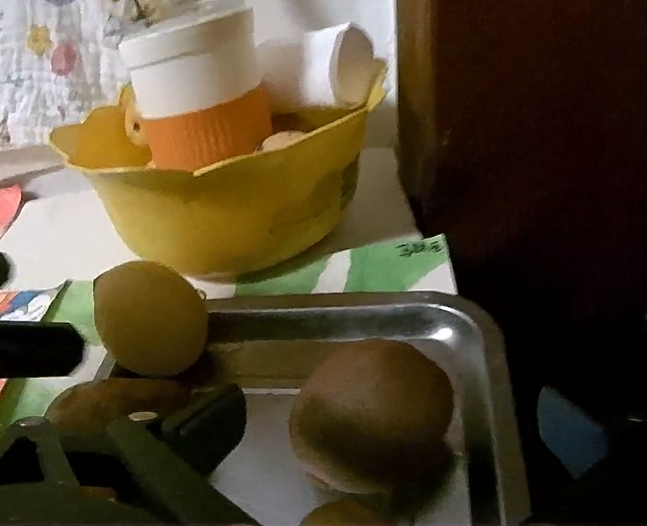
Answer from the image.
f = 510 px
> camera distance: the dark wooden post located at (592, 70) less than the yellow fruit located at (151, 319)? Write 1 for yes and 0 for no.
0
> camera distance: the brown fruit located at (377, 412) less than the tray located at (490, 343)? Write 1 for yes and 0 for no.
1
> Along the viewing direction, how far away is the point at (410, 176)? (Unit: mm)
349 millimeters.
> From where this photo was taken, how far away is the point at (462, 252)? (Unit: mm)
336 millimeters.
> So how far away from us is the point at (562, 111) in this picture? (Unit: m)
0.279 meters.
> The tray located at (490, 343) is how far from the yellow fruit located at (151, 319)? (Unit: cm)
15.4 centimeters.
